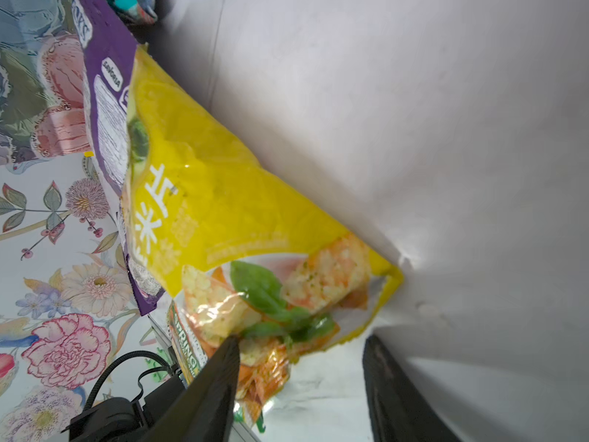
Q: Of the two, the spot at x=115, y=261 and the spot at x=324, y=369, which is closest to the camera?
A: the spot at x=324, y=369
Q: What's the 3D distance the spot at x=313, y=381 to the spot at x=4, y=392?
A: 71.4 cm
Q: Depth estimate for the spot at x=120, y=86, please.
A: 13.3 cm
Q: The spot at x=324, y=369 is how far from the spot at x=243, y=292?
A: 7.5 cm
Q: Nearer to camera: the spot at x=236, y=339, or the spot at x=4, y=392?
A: the spot at x=236, y=339
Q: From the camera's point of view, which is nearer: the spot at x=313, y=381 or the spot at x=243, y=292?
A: the spot at x=243, y=292
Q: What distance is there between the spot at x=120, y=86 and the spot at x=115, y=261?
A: 60.9 cm
